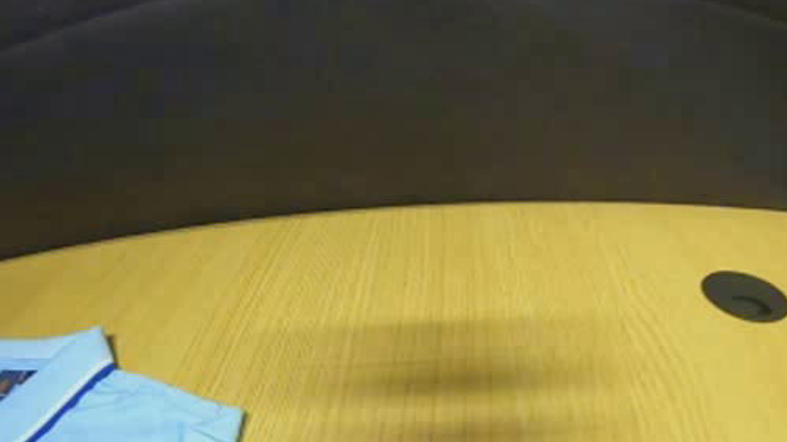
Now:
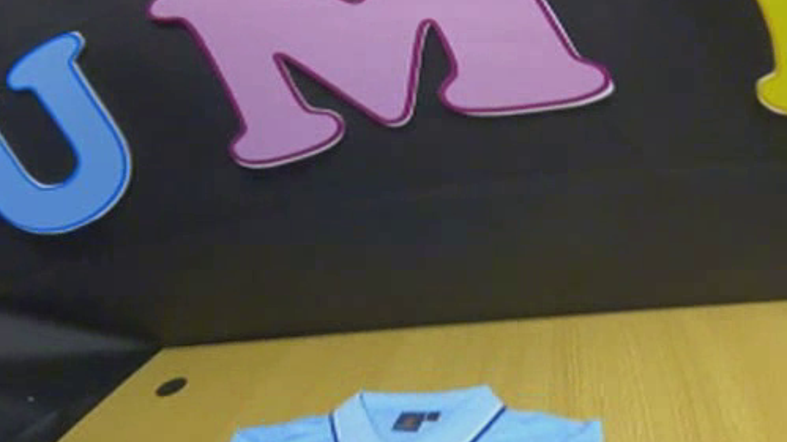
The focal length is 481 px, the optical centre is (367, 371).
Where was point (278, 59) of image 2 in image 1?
out of view
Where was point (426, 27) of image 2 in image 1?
out of view
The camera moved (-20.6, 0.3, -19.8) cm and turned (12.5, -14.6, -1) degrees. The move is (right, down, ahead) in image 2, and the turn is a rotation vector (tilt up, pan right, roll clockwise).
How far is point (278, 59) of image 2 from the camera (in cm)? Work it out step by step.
Match in image 1: out of view, so can't triangulate
Depth by eye: about 32.6 cm
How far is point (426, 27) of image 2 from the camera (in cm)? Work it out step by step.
Match in image 1: out of view, so can't triangulate
Depth by eye: about 28.5 cm
